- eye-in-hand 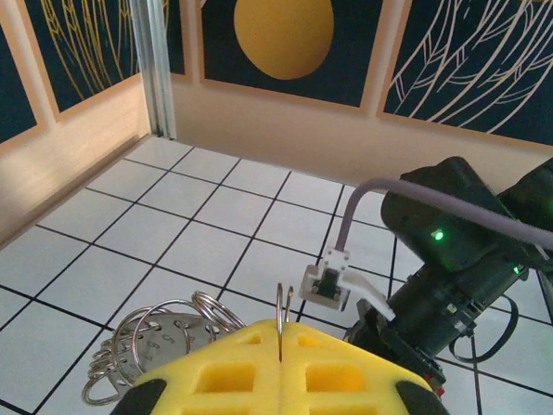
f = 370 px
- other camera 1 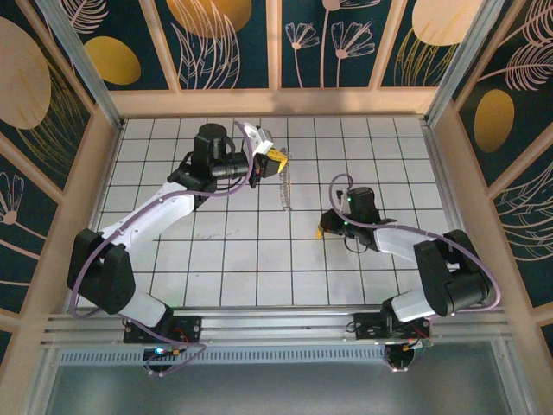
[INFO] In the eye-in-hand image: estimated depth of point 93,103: 616 millimetres
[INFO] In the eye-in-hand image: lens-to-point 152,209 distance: 569 millimetres
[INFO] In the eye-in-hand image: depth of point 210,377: 72 millimetres
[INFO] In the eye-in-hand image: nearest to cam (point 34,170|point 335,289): Point 335,289
